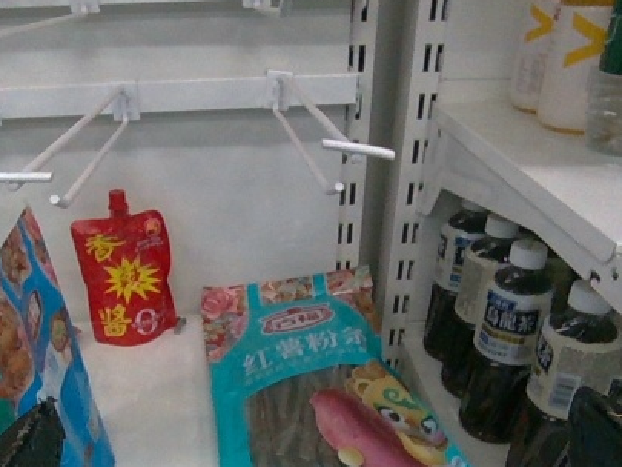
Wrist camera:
**Question:** How far is the spot at pixel (412, 202) from me, looking through this camera?
**Answer:** 28.7 inches

**Question:** Can you measure the spot at pixel (412, 202) to the spot at pixel (135, 117)?
**Answer:** 12.7 inches

**Question:** What's the depth to the spot at pixel (459, 235)?
**Answer:** 26.9 inches

**Question:** Guess how far the spot at pixel (197, 157) is from the lens.
**Answer:** 25.9 inches

**Question:** From the camera, how far is the spot at pixel (135, 117)?
**Answer:** 23.6 inches

**Question:** Straight-line distance, the spot at pixel (89, 344) to the spot at pixel (459, 235)?
**Answer:** 16.7 inches

**Question:** the depth at the spot at pixel (489, 66)?
**Answer:** 26.7 inches

